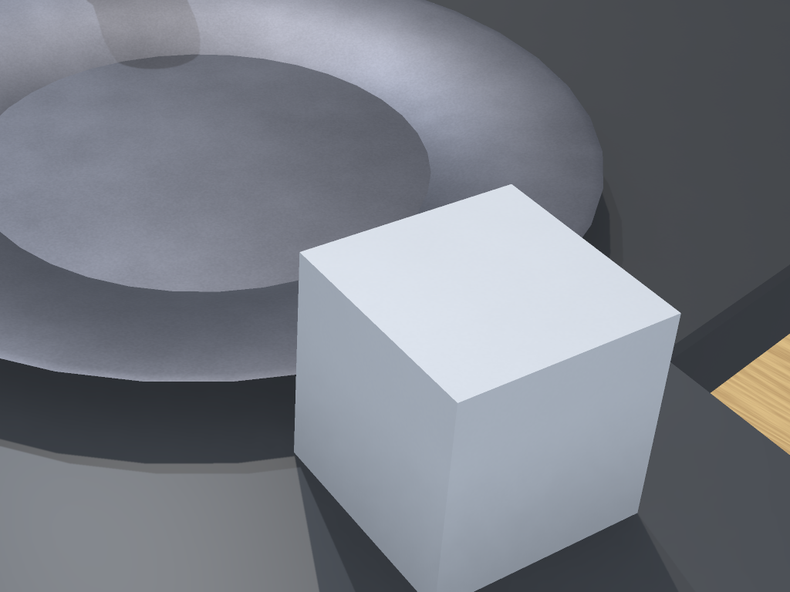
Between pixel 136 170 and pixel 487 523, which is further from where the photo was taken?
pixel 136 170

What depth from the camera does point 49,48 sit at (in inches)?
19.02

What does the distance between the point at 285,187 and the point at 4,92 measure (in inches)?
3.97

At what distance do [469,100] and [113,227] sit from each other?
12.4cm

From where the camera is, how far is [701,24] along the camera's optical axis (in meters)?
0.548

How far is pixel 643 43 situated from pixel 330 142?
141mm

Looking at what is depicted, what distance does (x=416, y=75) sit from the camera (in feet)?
1.584

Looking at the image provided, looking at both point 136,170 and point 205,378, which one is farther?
point 136,170

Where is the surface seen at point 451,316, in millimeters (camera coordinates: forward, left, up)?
(298, -11, -4)

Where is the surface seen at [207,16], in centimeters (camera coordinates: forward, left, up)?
(50.6, 6.4, 9.5)

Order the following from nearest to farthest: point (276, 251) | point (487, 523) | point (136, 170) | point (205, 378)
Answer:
point (487, 523) → point (205, 378) → point (276, 251) → point (136, 170)

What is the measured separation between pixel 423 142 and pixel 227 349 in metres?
0.128

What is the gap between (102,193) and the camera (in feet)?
1.388

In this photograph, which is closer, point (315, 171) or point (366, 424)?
point (366, 424)

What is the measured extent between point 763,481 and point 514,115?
157 mm

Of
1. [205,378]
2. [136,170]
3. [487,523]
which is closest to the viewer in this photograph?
[487,523]

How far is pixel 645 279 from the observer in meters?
0.412

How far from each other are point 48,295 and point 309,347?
0.086 metres

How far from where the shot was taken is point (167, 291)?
0.386m

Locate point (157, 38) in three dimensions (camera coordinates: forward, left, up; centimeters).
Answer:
(49.7, 7.9, 8.6)

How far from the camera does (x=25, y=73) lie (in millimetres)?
472

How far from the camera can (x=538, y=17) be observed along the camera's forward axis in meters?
0.545

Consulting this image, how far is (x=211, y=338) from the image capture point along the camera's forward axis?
359mm
